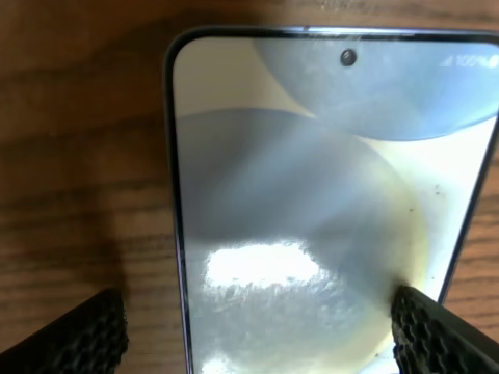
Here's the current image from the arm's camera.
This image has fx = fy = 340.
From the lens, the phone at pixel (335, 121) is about 3 inches away.
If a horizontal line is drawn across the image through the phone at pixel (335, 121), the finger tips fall below it.
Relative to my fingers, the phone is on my right.
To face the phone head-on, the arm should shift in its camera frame up.
